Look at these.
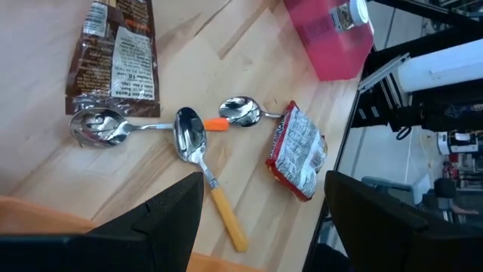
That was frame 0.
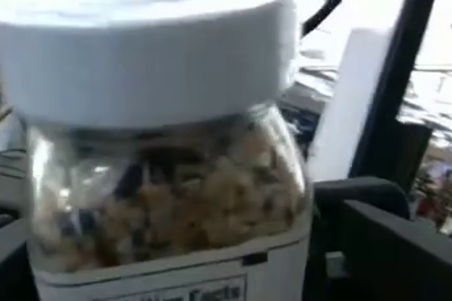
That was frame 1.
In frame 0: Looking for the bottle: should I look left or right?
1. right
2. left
1.
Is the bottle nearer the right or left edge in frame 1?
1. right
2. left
2.
